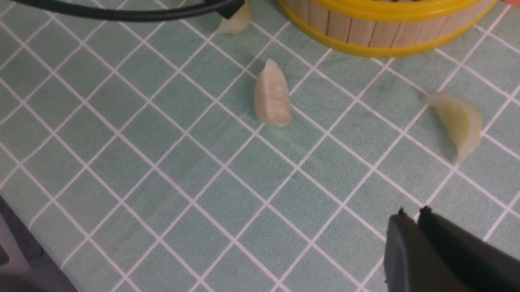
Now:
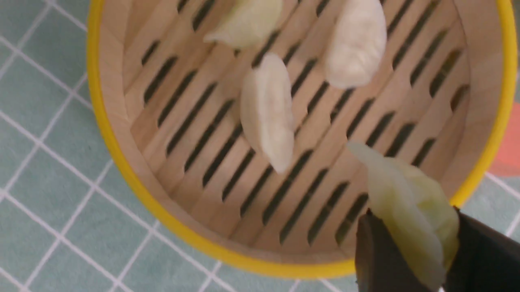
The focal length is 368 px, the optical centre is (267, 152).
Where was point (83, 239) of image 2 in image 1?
[227, 45]
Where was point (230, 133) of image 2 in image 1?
out of view
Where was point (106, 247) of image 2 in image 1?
[243, 51]
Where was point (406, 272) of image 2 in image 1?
on the gripper
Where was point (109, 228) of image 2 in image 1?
[246, 39]
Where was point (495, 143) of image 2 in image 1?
out of view
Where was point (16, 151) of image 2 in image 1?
out of view
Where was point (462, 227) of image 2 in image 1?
on the gripper
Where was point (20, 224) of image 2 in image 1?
[185, 34]
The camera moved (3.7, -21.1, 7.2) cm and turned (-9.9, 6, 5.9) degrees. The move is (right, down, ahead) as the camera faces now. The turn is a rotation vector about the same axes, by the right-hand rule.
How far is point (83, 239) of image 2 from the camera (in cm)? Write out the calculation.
Same point in image 1: (227, 45)
Lens distortion: small
Without the rotation = (227, 45) rotated by (9.9, -6, -5.9) degrees = (168, -24)
Parallax in y = -24 - 239 = -263 px
Pixels from centre = -24 - 152 = -176 px
Depth = (focal length * move down - pixels from centre * move ahead) / parallax = (368 * (-21.1) - (-176) * 7.2) / (-263) = (-7764.8 - (-1267.2)) / (-263) = -6497.6 / (-263) = 24.7 cm
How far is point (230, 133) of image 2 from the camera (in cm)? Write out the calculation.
Same point in image 1: out of view, so can't triangulate
Depth by eye ~ 22.2 cm
